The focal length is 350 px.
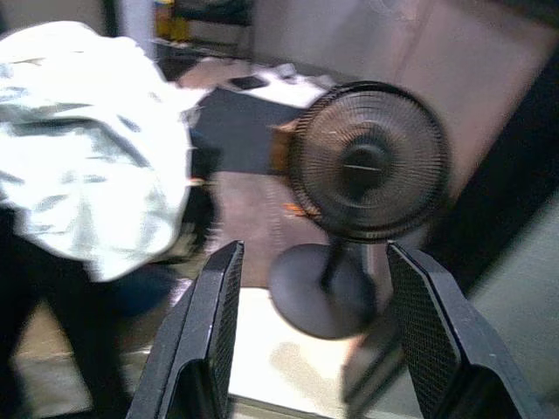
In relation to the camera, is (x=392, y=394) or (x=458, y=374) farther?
(x=392, y=394)

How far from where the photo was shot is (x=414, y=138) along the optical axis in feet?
2.195

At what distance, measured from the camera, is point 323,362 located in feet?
2.839

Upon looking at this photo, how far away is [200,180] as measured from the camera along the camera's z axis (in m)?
0.445

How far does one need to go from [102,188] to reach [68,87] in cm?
10.9

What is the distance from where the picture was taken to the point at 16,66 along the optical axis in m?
0.381

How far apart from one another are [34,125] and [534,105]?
535 mm

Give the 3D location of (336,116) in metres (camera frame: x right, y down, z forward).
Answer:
(0.112, -0.174, 0.702)

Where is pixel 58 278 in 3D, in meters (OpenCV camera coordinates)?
(-0.261, 0.088, 0.417)

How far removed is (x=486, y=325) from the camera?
0.076 metres

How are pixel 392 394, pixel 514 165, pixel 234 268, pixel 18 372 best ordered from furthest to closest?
pixel 392 394, pixel 18 372, pixel 514 165, pixel 234 268

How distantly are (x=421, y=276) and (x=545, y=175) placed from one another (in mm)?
362

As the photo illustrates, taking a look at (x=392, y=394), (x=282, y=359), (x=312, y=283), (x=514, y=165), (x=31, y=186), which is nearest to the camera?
(x=31, y=186)

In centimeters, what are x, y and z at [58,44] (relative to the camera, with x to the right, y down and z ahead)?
(-25.7, -18.6, 41.1)

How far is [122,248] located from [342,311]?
718mm

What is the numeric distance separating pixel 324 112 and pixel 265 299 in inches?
20.93

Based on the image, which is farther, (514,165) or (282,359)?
(282,359)

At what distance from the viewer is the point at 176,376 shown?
0.215ft

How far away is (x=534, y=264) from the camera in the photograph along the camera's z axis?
1.289 ft

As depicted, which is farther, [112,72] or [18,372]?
[18,372]

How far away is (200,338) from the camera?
0.071 metres

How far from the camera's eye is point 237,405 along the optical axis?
795mm

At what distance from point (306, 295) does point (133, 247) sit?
0.677 metres
